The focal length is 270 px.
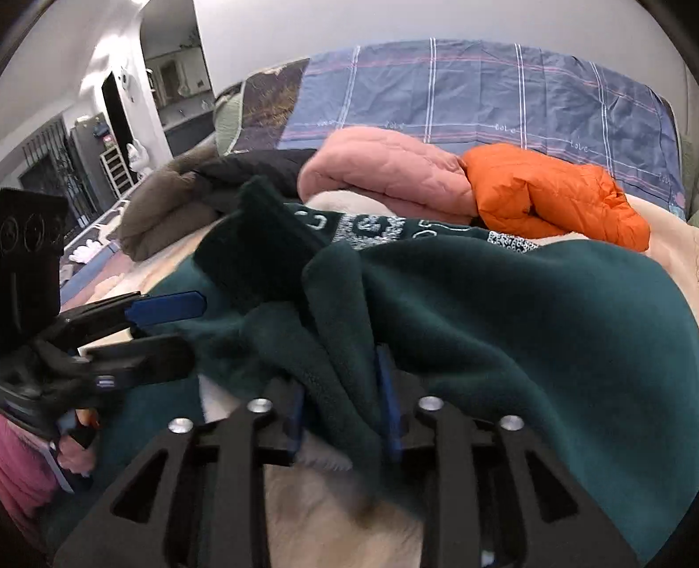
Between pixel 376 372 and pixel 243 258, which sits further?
pixel 243 258

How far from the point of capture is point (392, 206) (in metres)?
0.284

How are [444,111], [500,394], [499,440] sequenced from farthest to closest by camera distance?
[444,111], [500,394], [499,440]

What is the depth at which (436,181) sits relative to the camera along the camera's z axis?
27.9 cm

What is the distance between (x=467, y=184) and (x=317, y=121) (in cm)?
78.9

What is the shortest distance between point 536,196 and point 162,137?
3.320 m

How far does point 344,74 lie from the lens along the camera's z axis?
0.811m

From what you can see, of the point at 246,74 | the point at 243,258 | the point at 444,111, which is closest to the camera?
the point at 243,258

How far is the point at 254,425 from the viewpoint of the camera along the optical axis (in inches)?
2.69

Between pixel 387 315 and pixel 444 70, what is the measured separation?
0.946 meters

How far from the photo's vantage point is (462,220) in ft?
0.915

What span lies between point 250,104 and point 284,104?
245 millimetres

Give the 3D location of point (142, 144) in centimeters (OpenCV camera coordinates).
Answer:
(-236.4, -160.8, 213.1)

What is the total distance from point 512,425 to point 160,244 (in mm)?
532

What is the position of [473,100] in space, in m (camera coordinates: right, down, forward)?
(0.384, -0.568, 0.636)

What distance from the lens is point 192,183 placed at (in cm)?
36.4

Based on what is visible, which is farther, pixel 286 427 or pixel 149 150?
pixel 149 150

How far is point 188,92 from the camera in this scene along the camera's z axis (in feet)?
7.598

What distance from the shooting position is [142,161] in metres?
2.225

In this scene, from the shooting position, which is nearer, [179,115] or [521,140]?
[521,140]

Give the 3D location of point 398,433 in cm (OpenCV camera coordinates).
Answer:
(1.4, 4.2, 6.8)

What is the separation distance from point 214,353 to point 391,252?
10.9cm

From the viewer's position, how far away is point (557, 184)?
197 mm
